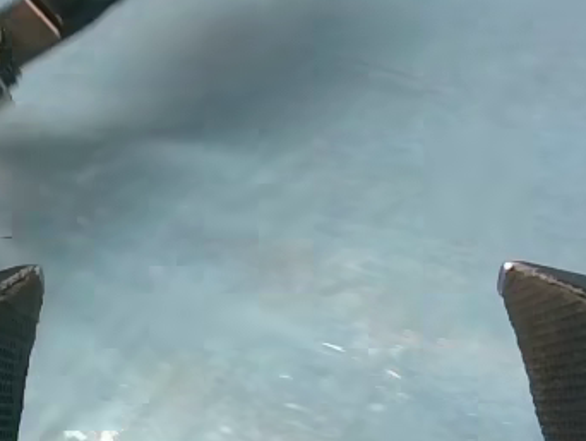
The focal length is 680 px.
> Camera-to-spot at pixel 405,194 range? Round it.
Around 20cm.
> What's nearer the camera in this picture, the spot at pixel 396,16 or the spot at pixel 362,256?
The nearer one is the spot at pixel 362,256.
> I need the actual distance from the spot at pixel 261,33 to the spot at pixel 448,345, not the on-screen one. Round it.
Best guess: 17cm.
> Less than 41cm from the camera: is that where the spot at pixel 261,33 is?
Yes.
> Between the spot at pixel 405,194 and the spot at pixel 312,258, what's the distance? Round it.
I'd say 3cm.
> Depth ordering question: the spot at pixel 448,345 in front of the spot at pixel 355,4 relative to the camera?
Yes.
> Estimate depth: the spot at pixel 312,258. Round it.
Estimated at 19cm.
